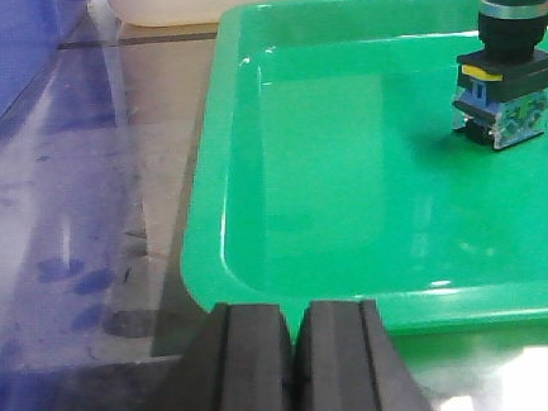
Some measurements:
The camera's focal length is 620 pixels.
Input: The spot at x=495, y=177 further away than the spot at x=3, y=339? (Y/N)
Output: Y.
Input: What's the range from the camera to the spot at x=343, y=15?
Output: 42.1 cm.
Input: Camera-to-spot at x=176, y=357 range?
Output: 19.1 cm.
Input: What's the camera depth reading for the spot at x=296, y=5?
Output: 41.9 cm.
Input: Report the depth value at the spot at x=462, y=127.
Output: 29.5 cm.
